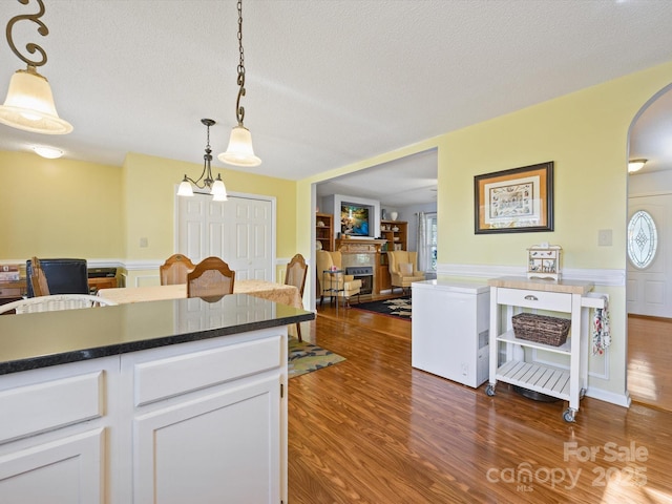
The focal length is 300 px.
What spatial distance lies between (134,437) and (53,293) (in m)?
2.85

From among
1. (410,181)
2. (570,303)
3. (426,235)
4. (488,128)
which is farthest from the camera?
(426,235)

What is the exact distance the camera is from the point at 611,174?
7.28 ft

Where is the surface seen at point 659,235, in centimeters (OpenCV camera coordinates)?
(522, -26, 483)

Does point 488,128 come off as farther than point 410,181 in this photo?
No

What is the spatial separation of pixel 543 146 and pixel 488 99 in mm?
622

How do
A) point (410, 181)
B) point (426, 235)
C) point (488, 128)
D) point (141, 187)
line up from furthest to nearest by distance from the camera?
point (426, 235) > point (410, 181) > point (141, 187) > point (488, 128)

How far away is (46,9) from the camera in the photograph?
61.6 inches

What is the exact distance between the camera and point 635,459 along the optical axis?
1625 millimetres

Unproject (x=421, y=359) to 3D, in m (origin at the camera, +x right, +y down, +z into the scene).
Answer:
(0.80, 1.00, 2.80)

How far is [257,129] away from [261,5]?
1662 millimetres

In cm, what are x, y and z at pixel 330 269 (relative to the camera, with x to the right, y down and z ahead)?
(-12, 35, 604)

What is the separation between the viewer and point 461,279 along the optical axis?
312 cm

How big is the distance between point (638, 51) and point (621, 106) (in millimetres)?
379

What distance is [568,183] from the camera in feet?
7.95

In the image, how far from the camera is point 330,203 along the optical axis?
695cm

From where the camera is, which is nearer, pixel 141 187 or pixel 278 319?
pixel 278 319

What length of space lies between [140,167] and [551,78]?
459 cm

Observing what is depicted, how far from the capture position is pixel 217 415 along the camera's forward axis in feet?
3.29

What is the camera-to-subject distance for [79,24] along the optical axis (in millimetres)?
1679

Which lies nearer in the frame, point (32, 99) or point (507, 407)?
point (32, 99)

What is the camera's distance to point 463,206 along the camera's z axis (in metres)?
3.08

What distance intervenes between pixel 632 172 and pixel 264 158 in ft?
18.5
